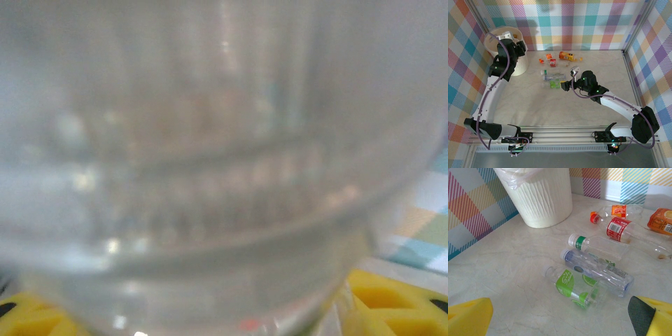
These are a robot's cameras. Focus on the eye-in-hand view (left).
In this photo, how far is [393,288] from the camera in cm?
6.8

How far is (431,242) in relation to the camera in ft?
1.93

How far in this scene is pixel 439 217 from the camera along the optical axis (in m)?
0.54

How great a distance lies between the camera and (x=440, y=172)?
47.7 centimetres

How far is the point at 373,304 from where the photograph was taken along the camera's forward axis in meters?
0.07

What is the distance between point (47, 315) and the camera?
0.191 feet

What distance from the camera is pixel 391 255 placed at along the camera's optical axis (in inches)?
24.84

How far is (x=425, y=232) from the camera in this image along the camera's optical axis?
1.881 feet

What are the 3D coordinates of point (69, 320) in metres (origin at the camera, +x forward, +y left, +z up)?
(0.059, 0.032, -0.033)

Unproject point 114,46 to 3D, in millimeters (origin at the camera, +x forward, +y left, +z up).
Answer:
(202, 78, 90)

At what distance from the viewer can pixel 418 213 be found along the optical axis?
54.3 centimetres
